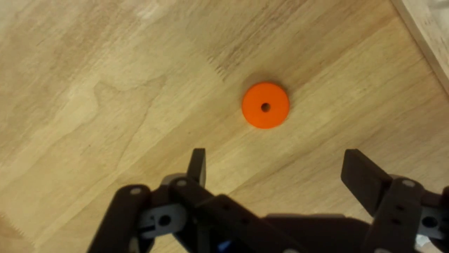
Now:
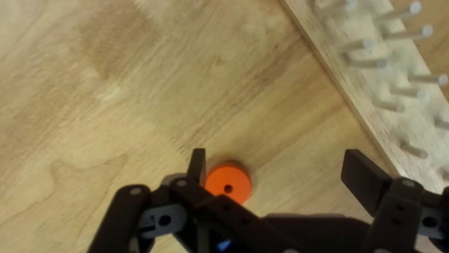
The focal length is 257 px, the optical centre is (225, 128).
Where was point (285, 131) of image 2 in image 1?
[327, 47]
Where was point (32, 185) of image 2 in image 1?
[78, 107]
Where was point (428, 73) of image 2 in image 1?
out of view
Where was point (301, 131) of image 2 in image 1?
[344, 47]
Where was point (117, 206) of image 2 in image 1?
on the gripper
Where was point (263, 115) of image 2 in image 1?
[304, 29]
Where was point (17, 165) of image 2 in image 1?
[65, 87]
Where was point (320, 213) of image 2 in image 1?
[361, 138]
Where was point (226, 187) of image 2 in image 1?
[263, 105]
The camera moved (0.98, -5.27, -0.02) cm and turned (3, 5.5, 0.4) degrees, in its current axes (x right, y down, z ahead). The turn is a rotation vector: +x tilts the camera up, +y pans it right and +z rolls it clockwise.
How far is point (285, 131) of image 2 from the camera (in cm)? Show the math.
Same point in image 1: (327, 47)
Lens distortion: small
Corrected for the turn = (327, 47) rotated by (-3, -5.5, -0.4) degrees = (298, 63)
Disparity in y = 63 - 131 = -68 px
Pixels from centre = 63 - 128 = -65 px
Depth = (focal length · move down - pixels from centre · move ahead) / disparity = (257 · (-5.27) - (-65) · (-0.02)) / (-68) = (-1354.39 - 1.3) / (-68) = -1355.69 / (-68) = 19.9 cm
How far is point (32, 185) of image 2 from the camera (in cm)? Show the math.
Same point in image 1: (78, 107)
Lens distortion: small
Corrected for the turn = (78, 107) rotated by (-3, -5.5, -0.4) degrees = (44, 121)
Disparity in y = 121 - 185 = -64 px
Pixels from centre = 121 - 128 = -7 px
Depth = (focal length · move down - pixels from centre · move ahead) / disparity = (257 · (-5.27) - (-7) · (-0.02)) / (-64) = (-1354.39 - 0.14) / (-64) = -1354.53 / (-64) = 21.2 cm
